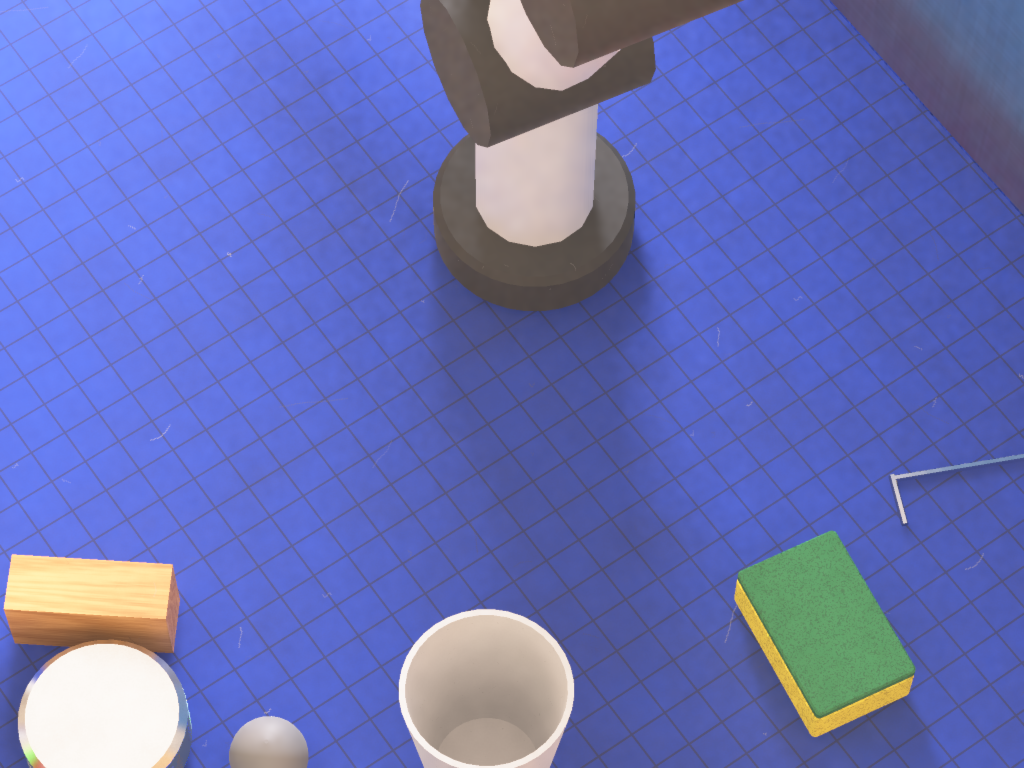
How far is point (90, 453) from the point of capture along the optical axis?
1.75 meters

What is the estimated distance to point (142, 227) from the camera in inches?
71.41

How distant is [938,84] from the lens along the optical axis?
1.92m

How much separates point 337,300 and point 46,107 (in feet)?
0.68

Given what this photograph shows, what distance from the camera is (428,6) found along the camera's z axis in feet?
5.38

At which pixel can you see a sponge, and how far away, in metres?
(824, 633), 1.667 metres

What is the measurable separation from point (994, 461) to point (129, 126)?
1.694 feet

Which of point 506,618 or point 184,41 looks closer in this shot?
point 506,618

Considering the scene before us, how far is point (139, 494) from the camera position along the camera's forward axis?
1.74 meters

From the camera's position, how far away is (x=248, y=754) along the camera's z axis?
162.9cm

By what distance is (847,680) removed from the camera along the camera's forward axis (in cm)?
165.5

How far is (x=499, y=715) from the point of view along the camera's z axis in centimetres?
167.1

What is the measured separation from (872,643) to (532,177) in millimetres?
297

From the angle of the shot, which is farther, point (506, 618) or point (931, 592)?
point (931, 592)

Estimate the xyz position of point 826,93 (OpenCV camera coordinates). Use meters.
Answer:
(0.178, -0.164, 1.857)

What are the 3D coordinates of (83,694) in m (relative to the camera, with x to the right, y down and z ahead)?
(-0.215, 0.156, 1.646)

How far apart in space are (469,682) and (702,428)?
210 mm
